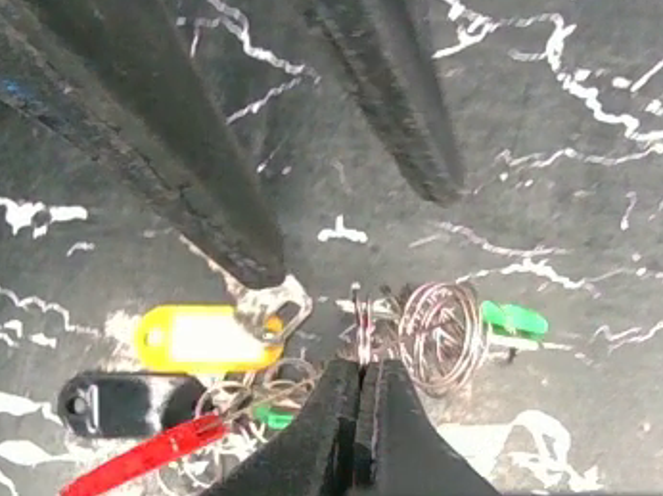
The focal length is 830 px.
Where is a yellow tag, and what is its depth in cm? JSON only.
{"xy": [194, 341], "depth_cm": 27.3}
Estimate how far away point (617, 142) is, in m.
0.300
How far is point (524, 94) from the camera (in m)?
0.300
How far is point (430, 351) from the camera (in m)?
0.283
